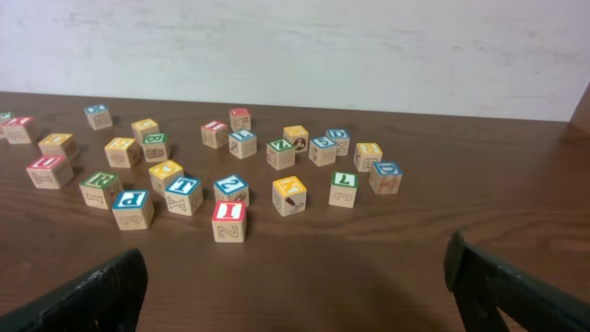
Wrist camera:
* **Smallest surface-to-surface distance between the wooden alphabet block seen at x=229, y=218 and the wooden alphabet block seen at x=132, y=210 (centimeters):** 7
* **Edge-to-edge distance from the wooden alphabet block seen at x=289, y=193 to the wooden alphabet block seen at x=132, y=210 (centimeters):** 13
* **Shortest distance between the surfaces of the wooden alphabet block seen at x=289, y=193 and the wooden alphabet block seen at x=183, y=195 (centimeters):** 8
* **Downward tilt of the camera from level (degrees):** 34
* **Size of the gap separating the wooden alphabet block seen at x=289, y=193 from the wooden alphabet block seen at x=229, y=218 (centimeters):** 4
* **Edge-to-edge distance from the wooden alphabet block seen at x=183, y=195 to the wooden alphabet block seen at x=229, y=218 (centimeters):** 4
